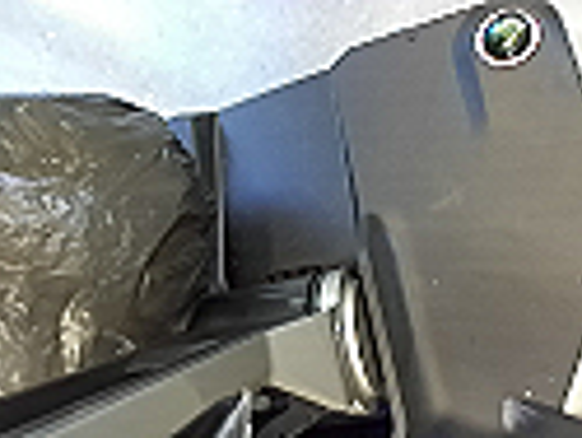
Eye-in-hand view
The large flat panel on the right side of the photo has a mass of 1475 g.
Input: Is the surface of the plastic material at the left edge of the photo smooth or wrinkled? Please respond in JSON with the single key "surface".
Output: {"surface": "wrinkled"}
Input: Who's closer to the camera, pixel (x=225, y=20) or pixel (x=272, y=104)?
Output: pixel (x=272, y=104)
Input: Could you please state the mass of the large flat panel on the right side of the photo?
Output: The mass of the large flat panel is 1475 g.
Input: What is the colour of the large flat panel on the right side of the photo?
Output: Dark grey
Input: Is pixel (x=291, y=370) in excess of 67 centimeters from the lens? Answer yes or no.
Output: no
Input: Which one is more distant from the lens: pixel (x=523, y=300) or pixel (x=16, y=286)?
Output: pixel (x=523, y=300)
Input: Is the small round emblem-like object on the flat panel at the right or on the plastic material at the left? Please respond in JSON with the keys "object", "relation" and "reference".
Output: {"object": "small round emblem-like object", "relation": "on", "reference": "flat panel at the right"}
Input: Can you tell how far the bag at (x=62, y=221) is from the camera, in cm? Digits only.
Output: 28.2
